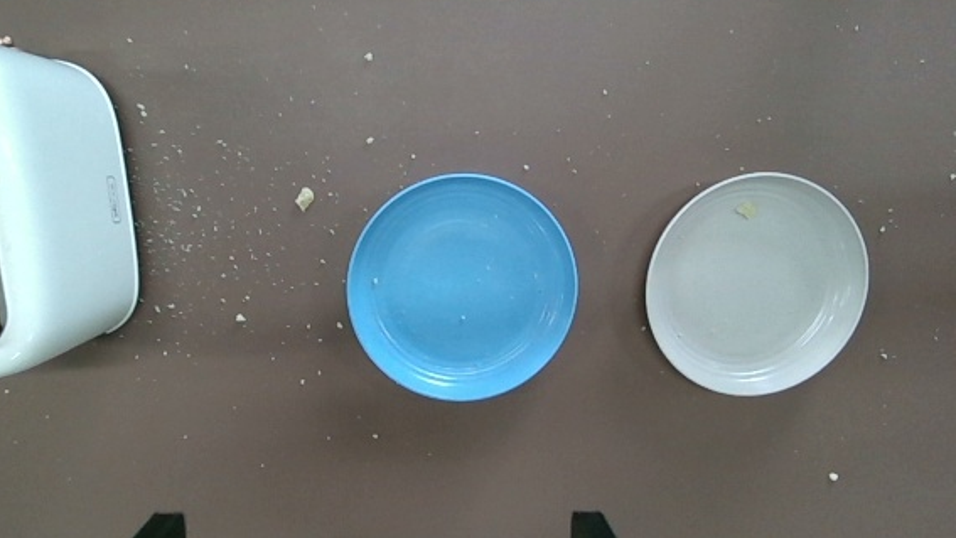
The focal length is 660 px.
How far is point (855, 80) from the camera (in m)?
0.559
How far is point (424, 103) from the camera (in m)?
0.557
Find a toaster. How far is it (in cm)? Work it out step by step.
Location: (32, 120)
Edges: (7, 48), (7, 375)
Apparent span = 375 - 48 = 327 px
True span ≈ 21.5 cm
Distance = focal length × true span / apparent span = 660 × 21.5 / 327 = 43.4 cm
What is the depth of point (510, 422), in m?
0.606
